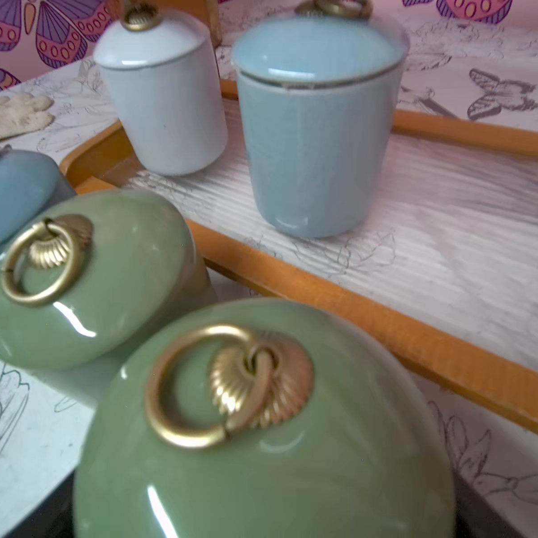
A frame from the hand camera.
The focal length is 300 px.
Input: Along the gripper's pointing direction, how far is the fingertip plane from the green canister @ <101, 273>?
Options: 9.8cm | 2.1cm | 4.5cm | 21.4cm
Output: 2.1cm
Input: Tell me the end-effector-frame translation to the light blue canister @ <317, 62>.
Options: right 2.1cm, up 10.1cm, forward 7.7cm | right 2.1cm, down 10.1cm, forward 7.7cm | left 2.1cm, down 10.1cm, forward 7.7cm | left 2.1cm, up 10.1cm, forward 7.7cm
Output: right 2.1cm, up 10.1cm, forward 7.7cm
Input: The gripper must shift which way to line up with the white canister @ <155, 60>, left or right?
Options: right | left
Output: left
Input: From what the wrist cam shows, up or down to be dead-on the white canister @ <155, 60>?
Options: down | up
Output: up
Input: how far ahead along the gripper direction is the white canister @ <155, 60>
Options: 6.6cm | 64.1cm | 30.1cm | 14.1cm
Output: 14.1cm
